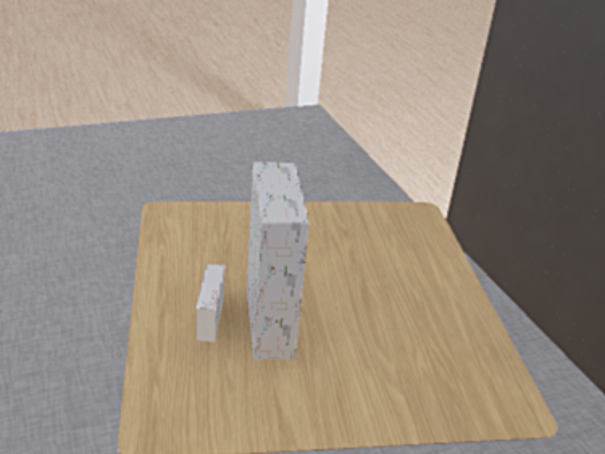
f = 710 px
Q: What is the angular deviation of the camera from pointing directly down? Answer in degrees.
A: 57 degrees
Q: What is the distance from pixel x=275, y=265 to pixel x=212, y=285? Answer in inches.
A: 4 in
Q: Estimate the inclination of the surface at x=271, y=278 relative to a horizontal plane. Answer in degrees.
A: 90 degrees
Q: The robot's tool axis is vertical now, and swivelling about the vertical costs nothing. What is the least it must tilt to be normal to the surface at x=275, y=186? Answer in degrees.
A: 0 degrees
